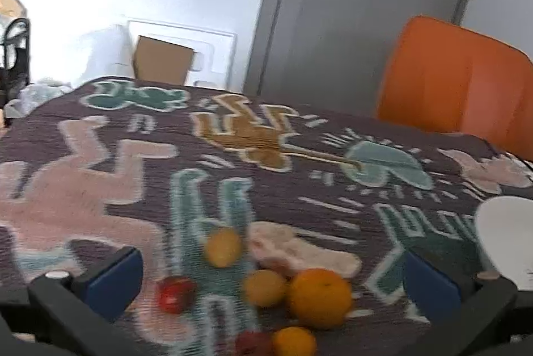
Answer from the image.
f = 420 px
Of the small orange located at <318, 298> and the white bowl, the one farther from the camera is the white bowl.
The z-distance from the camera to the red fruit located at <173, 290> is 24.2 centimeters.
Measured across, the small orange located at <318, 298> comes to 4.1 centimeters.
